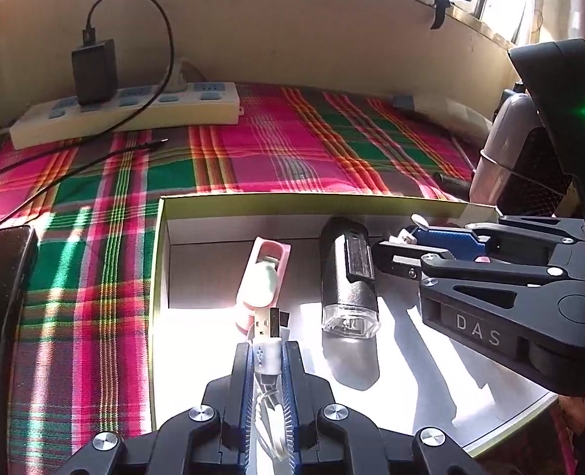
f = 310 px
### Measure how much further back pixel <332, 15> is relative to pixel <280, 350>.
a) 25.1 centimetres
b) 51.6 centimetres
a

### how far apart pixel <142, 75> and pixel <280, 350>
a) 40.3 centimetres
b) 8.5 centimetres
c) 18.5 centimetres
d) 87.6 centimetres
a

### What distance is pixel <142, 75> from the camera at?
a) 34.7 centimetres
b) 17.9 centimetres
a

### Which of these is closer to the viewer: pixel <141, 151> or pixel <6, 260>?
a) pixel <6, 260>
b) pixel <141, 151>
a

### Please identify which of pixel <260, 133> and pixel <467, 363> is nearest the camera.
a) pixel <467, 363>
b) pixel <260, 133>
a

